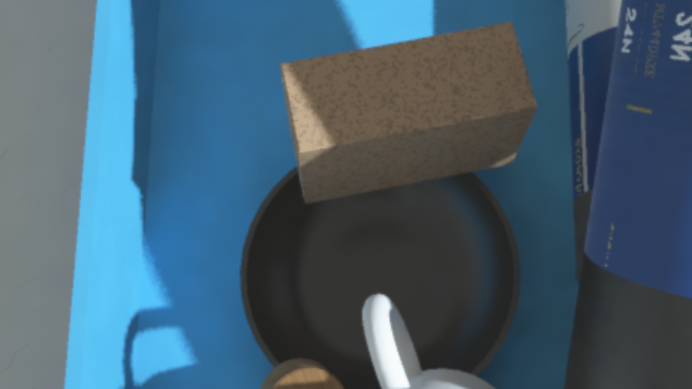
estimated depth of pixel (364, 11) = 48.6 cm.
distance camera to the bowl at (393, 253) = 44.7 cm.
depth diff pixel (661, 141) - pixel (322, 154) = -9.6 cm.
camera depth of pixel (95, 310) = 39.2 cm.
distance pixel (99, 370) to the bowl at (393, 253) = 14.9 cm.
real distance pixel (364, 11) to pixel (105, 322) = 21.0 cm.
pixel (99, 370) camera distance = 39.6 cm.
